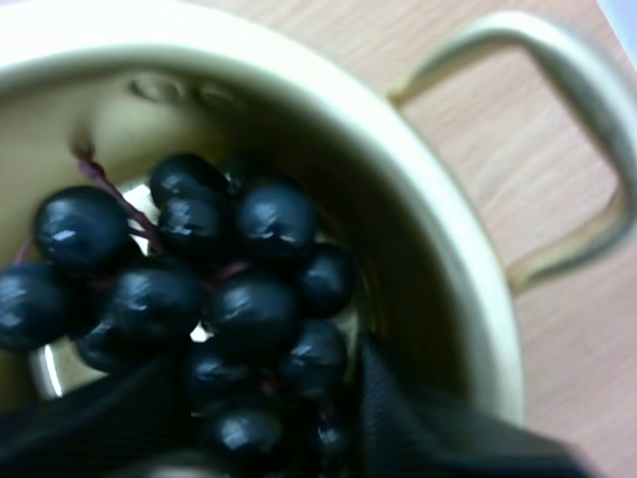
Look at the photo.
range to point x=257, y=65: 7.8 cm.
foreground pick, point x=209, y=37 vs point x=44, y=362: Point x=209, y=37.
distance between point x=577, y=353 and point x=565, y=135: 9.0 cm.
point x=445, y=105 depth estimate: 15.5 cm.
